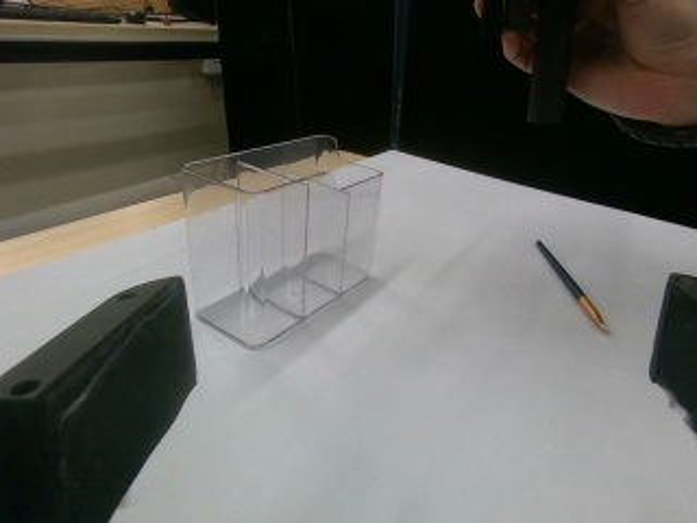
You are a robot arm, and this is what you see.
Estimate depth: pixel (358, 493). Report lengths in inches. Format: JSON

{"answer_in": 8.2}

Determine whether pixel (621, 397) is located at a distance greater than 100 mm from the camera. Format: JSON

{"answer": true}

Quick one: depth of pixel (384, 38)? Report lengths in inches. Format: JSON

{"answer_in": 42.8}

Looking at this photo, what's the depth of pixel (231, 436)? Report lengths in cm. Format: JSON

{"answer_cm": 23.2}

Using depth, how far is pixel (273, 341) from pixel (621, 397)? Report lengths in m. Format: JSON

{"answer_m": 0.214}

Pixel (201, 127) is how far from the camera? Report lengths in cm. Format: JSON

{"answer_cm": 175.3}

